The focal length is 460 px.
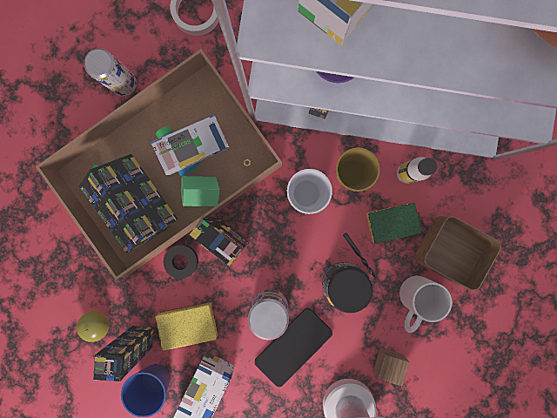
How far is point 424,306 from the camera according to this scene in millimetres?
924

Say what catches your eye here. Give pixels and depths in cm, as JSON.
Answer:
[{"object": "block", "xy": [199, 191], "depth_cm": 83.1}, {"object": "sponge", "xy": [186, 326], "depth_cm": 89.9}, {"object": "box", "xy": [218, 239], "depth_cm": 76.1}]

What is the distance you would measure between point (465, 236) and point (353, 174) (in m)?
0.256

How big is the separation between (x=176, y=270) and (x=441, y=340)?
0.551 m

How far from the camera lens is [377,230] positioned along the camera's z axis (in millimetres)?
901

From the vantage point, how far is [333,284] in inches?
32.73

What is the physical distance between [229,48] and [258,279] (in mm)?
532

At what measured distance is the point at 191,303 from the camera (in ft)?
3.052

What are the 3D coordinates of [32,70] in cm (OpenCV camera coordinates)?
(-50.0, -28.1, 93.5)

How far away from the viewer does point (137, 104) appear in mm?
891

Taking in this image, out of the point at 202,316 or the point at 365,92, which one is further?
the point at 202,316

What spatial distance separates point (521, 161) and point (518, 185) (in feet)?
0.158

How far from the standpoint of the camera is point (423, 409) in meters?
0.927

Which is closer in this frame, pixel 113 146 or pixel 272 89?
pixel 272 89

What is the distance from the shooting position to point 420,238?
929mm

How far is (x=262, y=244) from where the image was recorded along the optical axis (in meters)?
0.930

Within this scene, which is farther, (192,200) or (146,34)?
(146,34)

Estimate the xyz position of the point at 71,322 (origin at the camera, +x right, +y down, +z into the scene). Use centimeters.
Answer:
(-41.9, 23.0, 93.1)
